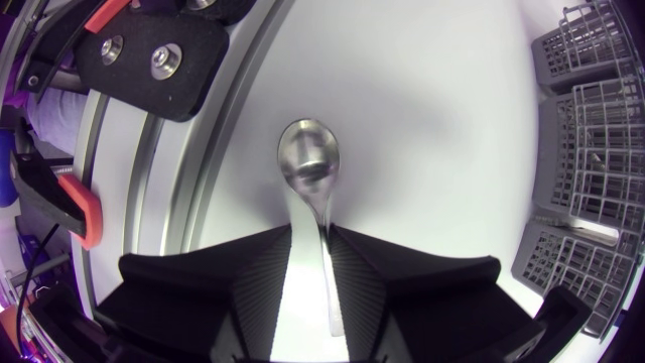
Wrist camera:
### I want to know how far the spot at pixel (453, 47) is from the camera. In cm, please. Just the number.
11.1

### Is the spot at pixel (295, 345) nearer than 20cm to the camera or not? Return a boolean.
true

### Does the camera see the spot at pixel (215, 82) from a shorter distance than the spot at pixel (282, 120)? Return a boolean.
true

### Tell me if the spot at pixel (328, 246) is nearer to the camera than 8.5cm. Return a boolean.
false

